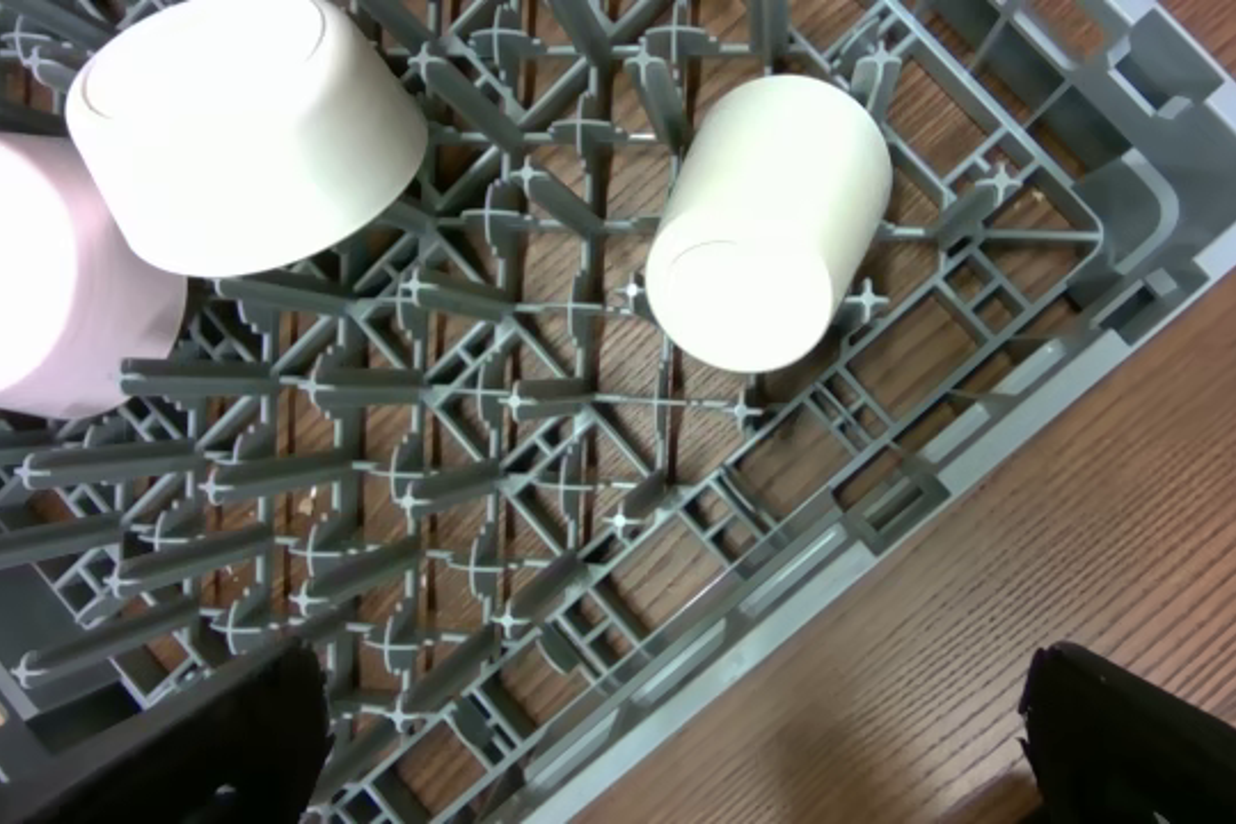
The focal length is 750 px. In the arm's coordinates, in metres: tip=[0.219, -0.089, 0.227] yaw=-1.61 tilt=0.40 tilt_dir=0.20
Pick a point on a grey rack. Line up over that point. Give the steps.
Grey rack: at (1072, 230)
Where the gripper would land: (730, 469)
Error right in the picture: about 0.136 m
Error up in the picture: about 0.099 m
Picture right, in the arm's axes = (cos(yaw), sin(yaw)) = (cos(-1.61), sin(-1.61)) = (-0.039, -0.999)
Picture up, in the arm's axes = (-sin(yaw), cos(yaw)) = (0.999, -0.039)
Move = error right * picture right + error up * picture up = 0.136 * (-0.039, -0.999) + 0.099 * (0.999, -0.039) = (0.094, -0.140) m
Goal = tip + move = (0.219, -0.089) + (0.094, -0.140) = (0.313, -0.229) m
Length of the move = sqrt(0.094^2 + (-0.140)^2) = 0.169 m
Already lined up (within 0.02 m)? 0.169 >= 0.02, so no
